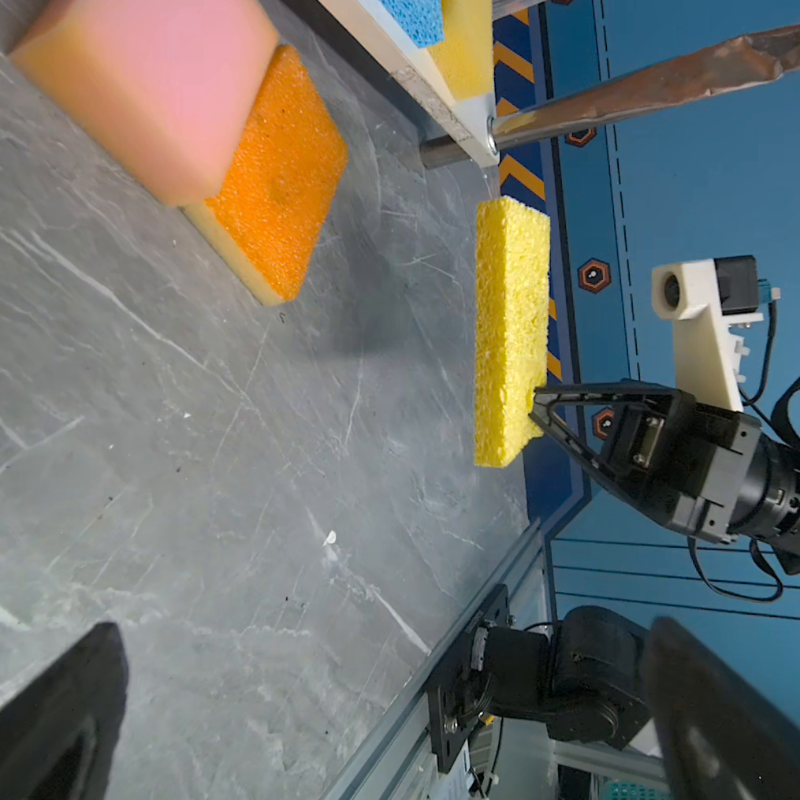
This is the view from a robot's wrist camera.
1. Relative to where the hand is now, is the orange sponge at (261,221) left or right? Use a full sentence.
The orange sponge at (261,221) is positioned to the gripper's left.
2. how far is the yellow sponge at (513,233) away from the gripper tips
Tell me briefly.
The yellow sponge at (513,233) sits 21cm from the gripper's fingertips.
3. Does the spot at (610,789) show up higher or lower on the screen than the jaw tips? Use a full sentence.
In the picture, the spot at (610,789) appears lower than the jaw tips.
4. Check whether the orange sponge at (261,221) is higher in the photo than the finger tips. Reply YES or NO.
YES.
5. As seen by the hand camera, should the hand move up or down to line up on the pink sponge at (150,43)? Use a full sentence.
The gripper, to aim squarely at the pink sponge at (150,43), must move in the image up.
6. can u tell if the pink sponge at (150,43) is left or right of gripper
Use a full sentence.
Relative to the gripper, the pink sponge at (150,43) is on the left.
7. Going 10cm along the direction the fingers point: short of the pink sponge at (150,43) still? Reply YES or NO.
YES
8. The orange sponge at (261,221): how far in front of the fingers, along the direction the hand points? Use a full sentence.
The gripper's remaining advance to be level with the orange sponge at (261,221) is 19cm.
